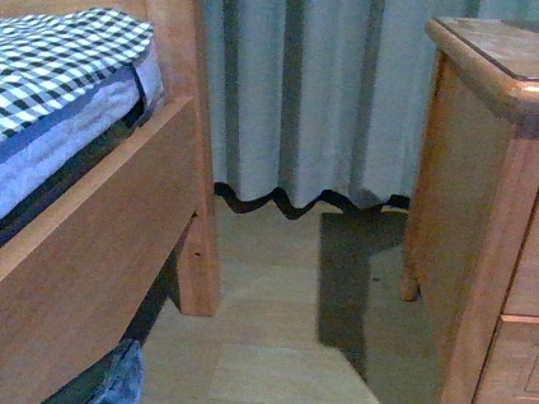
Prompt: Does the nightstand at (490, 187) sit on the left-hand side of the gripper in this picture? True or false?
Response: False

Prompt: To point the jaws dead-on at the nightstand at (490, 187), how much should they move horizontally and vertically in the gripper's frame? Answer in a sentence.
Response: The alignment correction needed for the nightstand at (490, 187) in the gripper's frame is 17.2 centimetres to the right and 11.1 centimetres down.

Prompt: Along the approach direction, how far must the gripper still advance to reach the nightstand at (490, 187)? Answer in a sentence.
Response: For the fingertips to be even with the nightstand at (490, 187), the arm must advance 36.4 centimetres.

